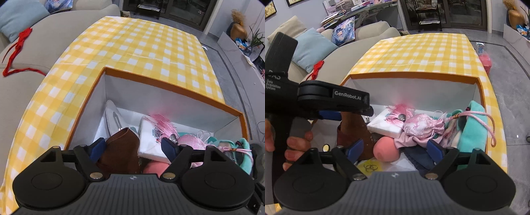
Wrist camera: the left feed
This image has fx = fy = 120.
what is distance between the beige sofa located at [49, 33] and the white tissue pack located at [149, 140] Answer: Just about 68.3 cm.
So how far away from us is the beige sofa located at [49, 33] in this picture? Answer: Looks like 43.5 cm.
Depth check: is pixel [145, 12] in front of the white tissue pack located at [149, 140] from the camera's point of view? Reply YES or NO. Answer: NO.
Tell me whether pixel [85, 155] is closer to the camera than the orange-rimmed box located at [149, 79]. Reply YES or NO. Answer: YES.
